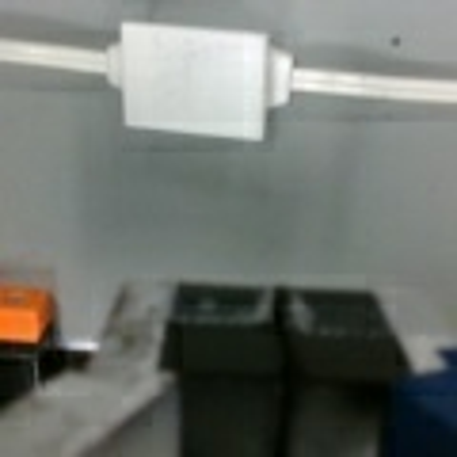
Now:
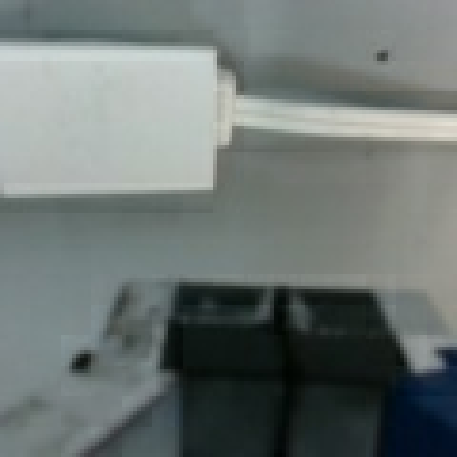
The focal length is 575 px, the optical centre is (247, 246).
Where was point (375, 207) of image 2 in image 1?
[394, 160]
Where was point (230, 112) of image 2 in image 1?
[287, 79]
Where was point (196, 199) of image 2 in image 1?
[258, 155]
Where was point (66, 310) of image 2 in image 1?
[157, 248]
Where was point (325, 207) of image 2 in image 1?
[356, 160]
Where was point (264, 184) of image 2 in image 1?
[310, 142]
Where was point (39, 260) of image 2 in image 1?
[140, 205]
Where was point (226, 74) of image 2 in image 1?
[283, 52]
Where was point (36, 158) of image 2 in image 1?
[157, 107]
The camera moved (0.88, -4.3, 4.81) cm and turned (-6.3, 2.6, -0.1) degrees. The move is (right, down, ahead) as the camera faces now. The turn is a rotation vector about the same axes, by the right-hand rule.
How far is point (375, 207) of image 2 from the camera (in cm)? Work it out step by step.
In image 1: (394, 160)
Lens distortion: small
Corrected for the turn = (394, 160) rotated by (6.3, -2.6, 0.1) degrees = (370, 96)
Disparity in y = 96 - 207 = -111 px
Pixels from centre = 96 - 246 = -150 px
Depth = (focal length * move down - pixels from centre * move ahead) / disparity = (575 * (-4.3) - (-150) * 4.81) / (-111) = (-2472.5 - (-721.5)) / (-111) = -1751 / (-111) = 15.8 cm
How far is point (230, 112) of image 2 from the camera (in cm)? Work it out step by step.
In image 1: (287, 79)
Lens distortion: small
Corrected for the turn = (287, 79) rotated by (6.3, -2.6, 0.1) degrees = (262, 8)
Disparity in y = 8 - 112 = -104 px
Pixels from centre = 8 - 246 = -238 px
Depth = (focal length * move down - pixels from centre * move ahead) / disparity = (575 * (-4.3) - (-238) * 4.81) / (-104) = (-2472.5 - (-1144.78)) / (-104) = -1327.72 / (-104) = 12.8 cm
